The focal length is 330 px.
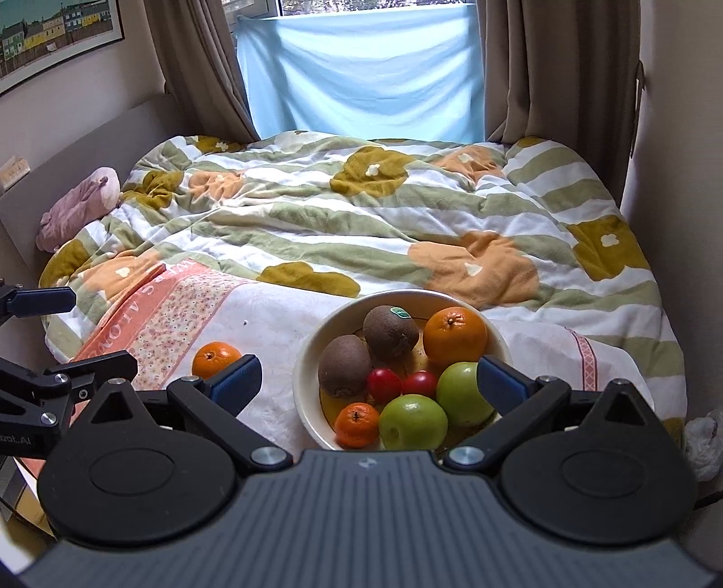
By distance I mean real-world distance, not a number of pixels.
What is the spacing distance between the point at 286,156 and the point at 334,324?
1.03m

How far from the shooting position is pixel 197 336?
0.38m

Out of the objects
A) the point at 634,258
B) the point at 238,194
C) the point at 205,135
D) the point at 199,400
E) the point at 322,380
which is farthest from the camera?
the point at 205,135

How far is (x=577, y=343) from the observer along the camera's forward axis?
1.017ft

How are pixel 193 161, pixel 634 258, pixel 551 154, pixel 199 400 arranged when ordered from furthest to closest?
pixel 193 161 → pixel 551 154 → pixel 634 258 → pixel 199 400

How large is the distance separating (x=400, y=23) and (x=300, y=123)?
0.68m

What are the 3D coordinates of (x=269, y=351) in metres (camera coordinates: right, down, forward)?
(-0.105, 0.081, 0.356)

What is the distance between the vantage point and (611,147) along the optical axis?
940 millimetres

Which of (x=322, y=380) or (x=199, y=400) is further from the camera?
(x=322, y=380)

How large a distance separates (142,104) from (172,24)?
1.387ft

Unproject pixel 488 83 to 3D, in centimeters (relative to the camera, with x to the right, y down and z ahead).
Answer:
(43.4, -68.3, 99.0)

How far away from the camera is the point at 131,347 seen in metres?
0.37

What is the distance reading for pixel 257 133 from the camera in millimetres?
1538

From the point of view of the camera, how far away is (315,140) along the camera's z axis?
117.1 cm

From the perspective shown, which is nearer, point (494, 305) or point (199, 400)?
point (199, 400)

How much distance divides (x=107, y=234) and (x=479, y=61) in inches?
59.89

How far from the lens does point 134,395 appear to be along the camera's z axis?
2.58 inches

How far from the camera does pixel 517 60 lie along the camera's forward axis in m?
0.82

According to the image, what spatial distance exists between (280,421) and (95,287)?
79.8cm

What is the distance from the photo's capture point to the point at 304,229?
0.85m

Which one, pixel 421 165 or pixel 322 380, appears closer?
pixel 322 380

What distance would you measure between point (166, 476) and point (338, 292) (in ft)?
2.04

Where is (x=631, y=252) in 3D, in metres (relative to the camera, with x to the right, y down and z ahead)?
(0.598, -0.057, 0.584)
